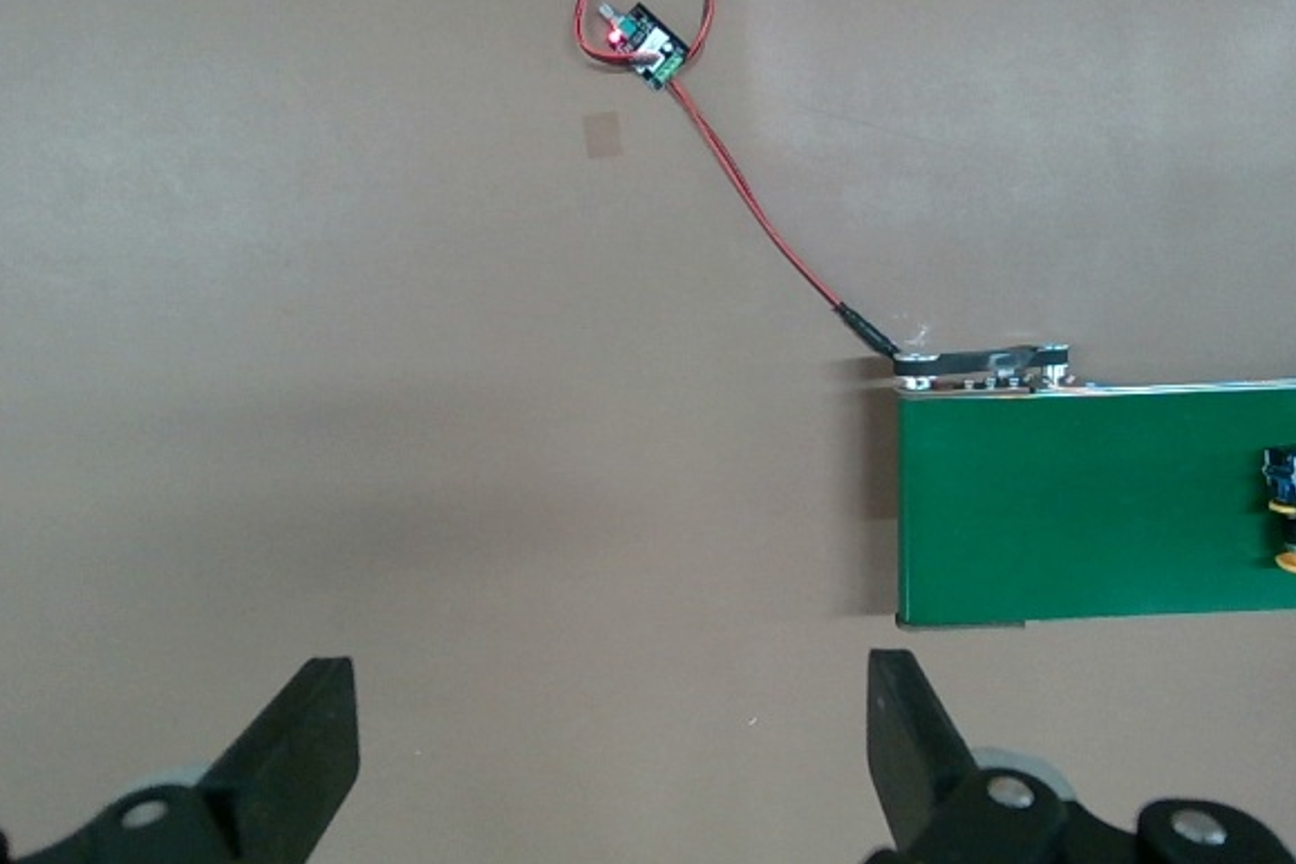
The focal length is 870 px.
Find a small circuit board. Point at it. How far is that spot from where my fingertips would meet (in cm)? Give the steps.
Where the fingertips would meet: pixel (617, 673), depth ~ 16.4 cm
Small circuit board: pixel (636, 32), depth ~ 57.3 cm
Ahead = object depth - fingertip depth = 57.3 - 16.4 = 40.9 cm
Right of the fingertips ~ -1.3 cm
Down from the fingertips ~ -27.0 cm
Distance = sqrt(ahead**2 + right**2 + down**2) = sqrt(40.9**2 + (-1.3)**2 + (-27.0)**2) = 49.0 cm
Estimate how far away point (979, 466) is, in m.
0.548
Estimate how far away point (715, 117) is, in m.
0.589
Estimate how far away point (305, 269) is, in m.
0.601
